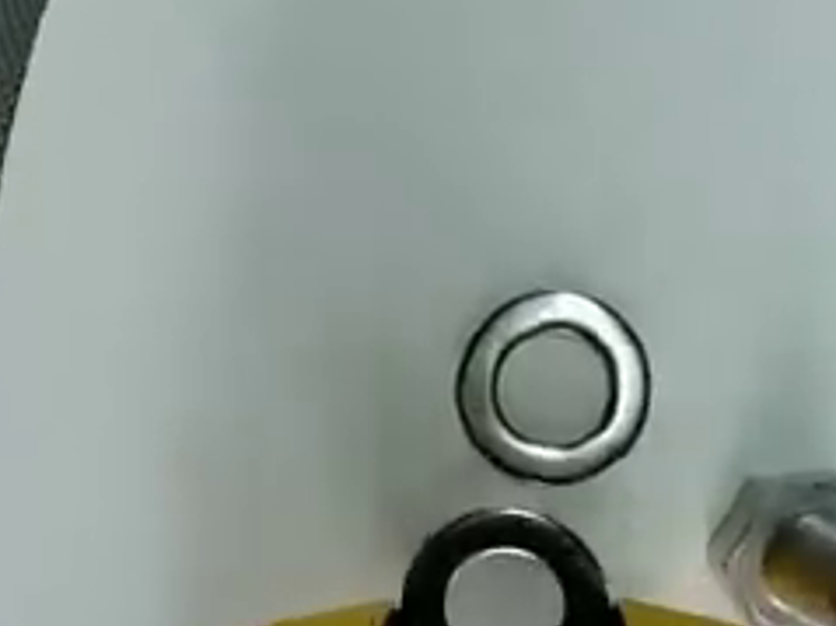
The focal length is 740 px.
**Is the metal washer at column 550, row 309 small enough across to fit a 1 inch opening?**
no

